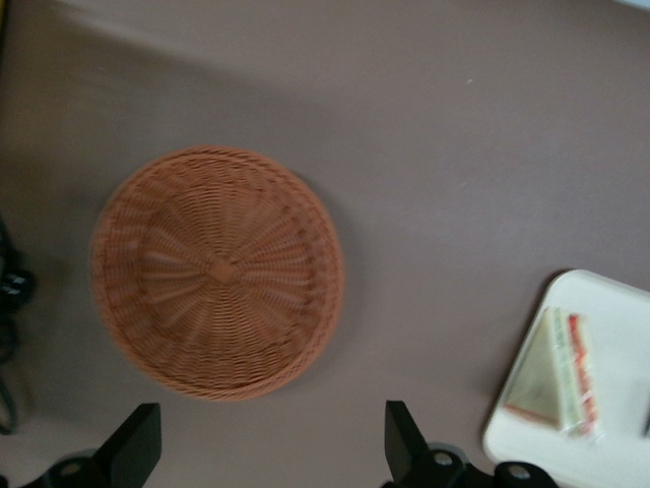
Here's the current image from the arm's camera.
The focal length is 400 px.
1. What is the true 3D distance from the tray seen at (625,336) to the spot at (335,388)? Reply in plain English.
That's roughly 14.4 inches.
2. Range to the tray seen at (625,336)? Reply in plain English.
Maybe 19.1 inches.
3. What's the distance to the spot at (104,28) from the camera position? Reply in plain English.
Depth: 18.6 inches.
